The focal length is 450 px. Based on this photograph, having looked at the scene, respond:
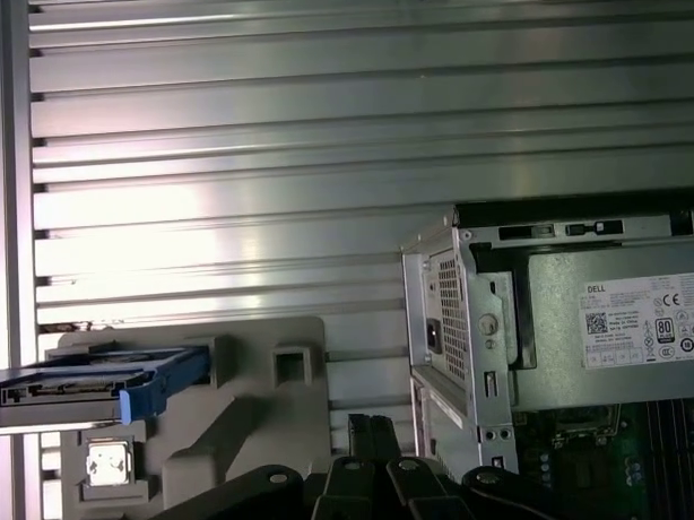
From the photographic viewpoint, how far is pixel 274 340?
1.193 ft

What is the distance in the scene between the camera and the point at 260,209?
1.234 ft

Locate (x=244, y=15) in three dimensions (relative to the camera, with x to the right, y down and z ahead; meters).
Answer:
(-0.089, -0.214, 0.388)

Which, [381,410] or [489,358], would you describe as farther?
[381,410]

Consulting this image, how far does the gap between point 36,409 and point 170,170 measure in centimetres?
22.2

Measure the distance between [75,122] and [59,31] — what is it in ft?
0.273

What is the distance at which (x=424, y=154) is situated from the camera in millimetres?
384

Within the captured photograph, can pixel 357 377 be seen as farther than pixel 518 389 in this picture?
Yes

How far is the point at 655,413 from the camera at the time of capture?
0.353 meters

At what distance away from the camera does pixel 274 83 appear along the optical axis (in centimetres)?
38.4

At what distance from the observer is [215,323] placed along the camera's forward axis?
365mm

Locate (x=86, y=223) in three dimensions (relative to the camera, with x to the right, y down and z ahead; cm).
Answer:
(-21.9, -3.1, 37.1)

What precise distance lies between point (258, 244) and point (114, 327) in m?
0.137

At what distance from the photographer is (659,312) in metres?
0.220

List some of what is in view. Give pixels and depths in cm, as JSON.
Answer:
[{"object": "small chip", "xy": [107, 462], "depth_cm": 33.7}, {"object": "disk", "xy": [81, 388], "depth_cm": 21.4}]

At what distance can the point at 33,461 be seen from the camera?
0.355 meters

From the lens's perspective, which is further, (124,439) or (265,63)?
(265,63)

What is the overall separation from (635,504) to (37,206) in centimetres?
54.4
